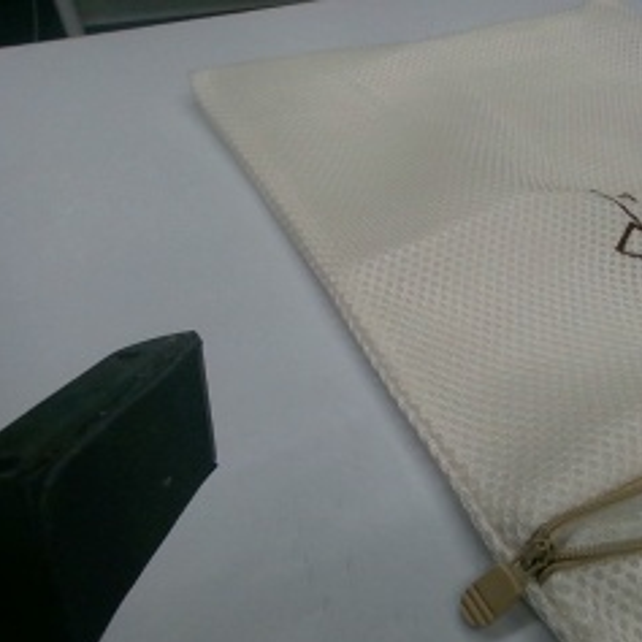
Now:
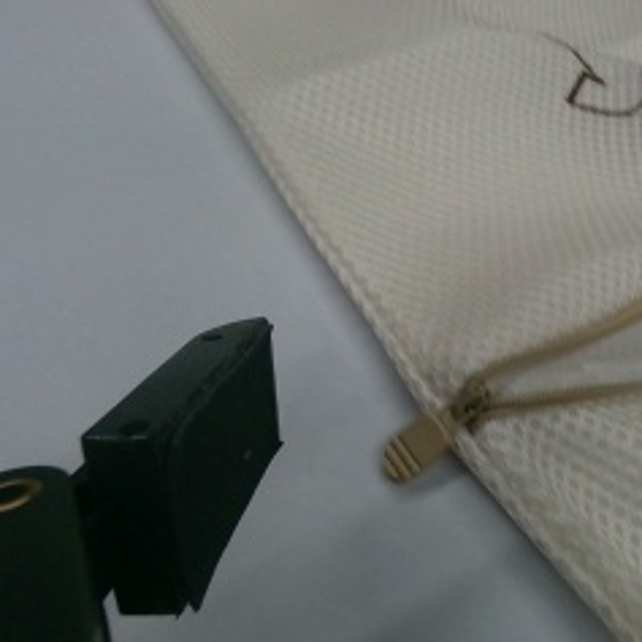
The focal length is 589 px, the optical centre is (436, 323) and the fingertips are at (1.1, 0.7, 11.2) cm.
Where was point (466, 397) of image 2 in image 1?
[532, 550]
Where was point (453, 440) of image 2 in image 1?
[523, 589]
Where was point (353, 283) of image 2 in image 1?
[430, 439]
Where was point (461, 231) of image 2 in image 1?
[524, 384]
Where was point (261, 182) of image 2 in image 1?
[349, 347]
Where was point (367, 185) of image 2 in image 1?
[439, 346]
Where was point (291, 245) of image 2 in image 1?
[376, 404]
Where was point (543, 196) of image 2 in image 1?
[598, 344]
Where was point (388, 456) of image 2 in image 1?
[465, 603]
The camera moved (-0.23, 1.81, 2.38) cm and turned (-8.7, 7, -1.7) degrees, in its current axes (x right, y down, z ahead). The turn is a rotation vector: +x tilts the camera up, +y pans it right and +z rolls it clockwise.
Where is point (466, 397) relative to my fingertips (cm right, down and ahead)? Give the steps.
In image 1: (532, 550)
Lens distortion: small
Without the rotation = (532, 550) rotated by (8.7, -7, 1.7) degrees = (451, 452)
Disparity in y = 452 - 397 = 55 px
Pixels from centre = 452 - 323 = 129 px
Depth = (focal length × move down - pixels from centre × move ahead) / disparity = (589 × 1.81 - 129 × 2.38) / 55 = (1066.09 - 307.02) / 55 = 759.07 / 55 = 13.8 cm
Right of the camera = (x - centre x) × depth / focal length = (466 - 436) × 13.8 / 589 = 0.7 cm
Down from the camera = (y - centre y) × depth / focal length = (397 - 323) × 13.8 / 589 = 1.7 cm
Offset = (right, down, depth) - fingertips = (0.7, 1.7, 13.8) - (1.1, 0.7, 11.2) = (-0.4, 1.0, 2.6) cm
Between the fingers? no
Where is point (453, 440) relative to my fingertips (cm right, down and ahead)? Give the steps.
In image 1: (523, 589)
Lens distortion: small
Without the rotation = (523, 589) rotated by (8.7, -7, 1.7) degrees = (441, 487)
Disparity in y = 487 - 440 = 47 px
Pixels from centre = 487 - 323 = 164 px
Depth = (focal length × move down - pixels from centre × move ahead) / disparity = (589 × 1.81 - 164 × 2.38) / 47 = (1066.09 - 390.32) / 47 = 675.77 / 47 = 14.4 cm
Right of the camera = (x - centre x) × depth / focal length = (453 - 436) × 14.4 / 589 = 0.4 cm
Down from the camera = (y - centre y) × depth / focal length = (440 - 323) × 14.4 / 589 = 2.9 cm
Offset = (right, down, depth) - fingertips = (0.4, 2.9, 14.4) - (1.1, 0.7, 11.2) = (-0.7, 2.2, 3.2) cm
Between the fingers? no
